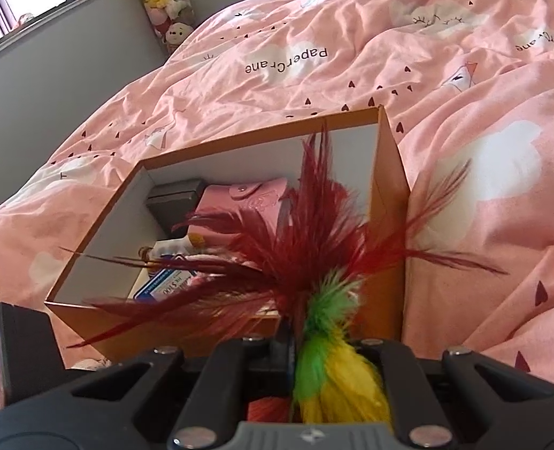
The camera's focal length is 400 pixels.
In camera coordinates, point <132, 19> has a depth of 206.4 cm.
Comparing how far point <507, 222> and point <368, 157> are from the camera, the farther is point <368, 157>.
The distance between the lens and point <90, 347> is 41.7 cm.
